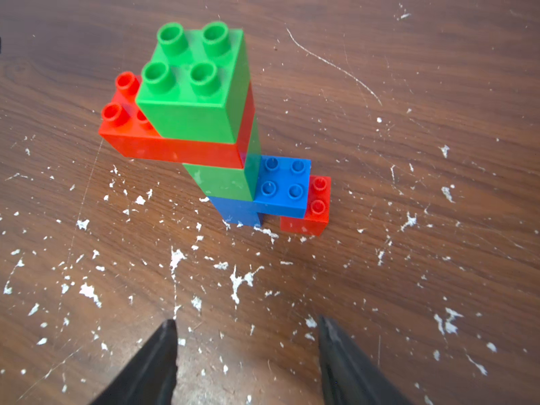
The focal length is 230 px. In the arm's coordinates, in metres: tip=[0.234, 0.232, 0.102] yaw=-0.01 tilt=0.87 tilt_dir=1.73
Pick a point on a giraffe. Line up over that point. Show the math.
Giraffe: pixel (204, 105)
Where the gripper would land: (262, 322)
Offset right in the picture ≈ -0.003 m
Offset up in the picture ≈ 0.065 m
Picture right, in the arm's axes = (cos(yaw), sin(yaw)) = (cos(-0.01), sin(-0.01)) = (1.000, -0.010)
Picture up, in the arm's axes = (-sin(yaw), cos(yaw)) = (0.010, 1.000)
Move = offset right × picture right + offset up × picture up = -0.003 × (1.000, -0.010) + 0.065 × (0.010, 1.000) = (-0.002, 0.065) m
Goal = tip + move = (0.234, 0.232) + (-0.002, 0.065) = (0.232, 0.297) m
Length of the move = √((-0.002)² + 0.065²) = 0.065 m
Lined up before moving (within 0.02 m)? 0.065 ≥ 0.02, so no
